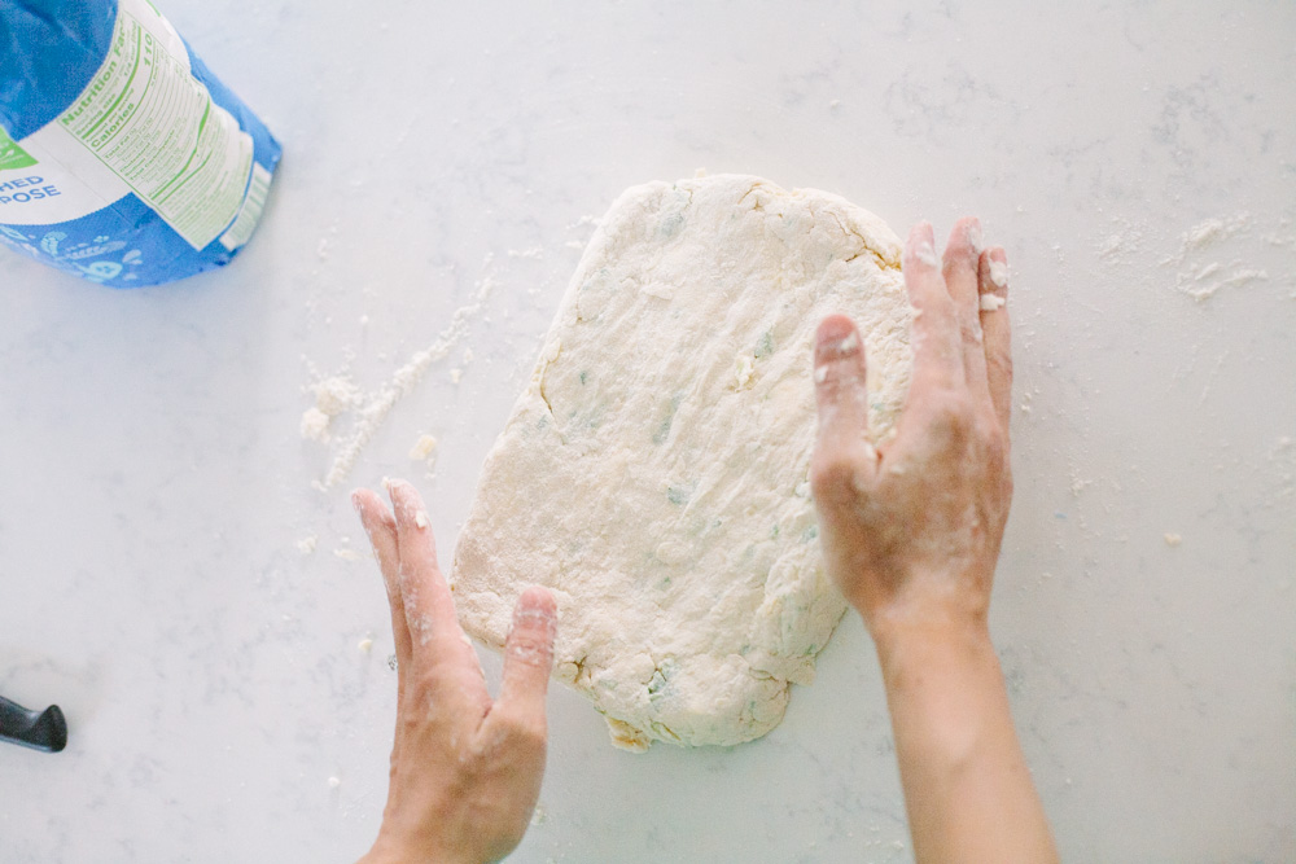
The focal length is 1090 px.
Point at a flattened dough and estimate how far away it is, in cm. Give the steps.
Location: (683, 455)
Edges: (613, 738), (761, 183)
Span in the image = sqrt((761 - 613)**2 + (738 - 183)**2) = 574 px
Actual span ~ 24.0 cm
Depth = focal length * actual span / span in the image = 1090 * 24.0 / 574 = 45.6 cm
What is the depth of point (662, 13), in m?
0.529
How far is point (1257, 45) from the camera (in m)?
0.491
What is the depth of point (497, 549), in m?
0.465
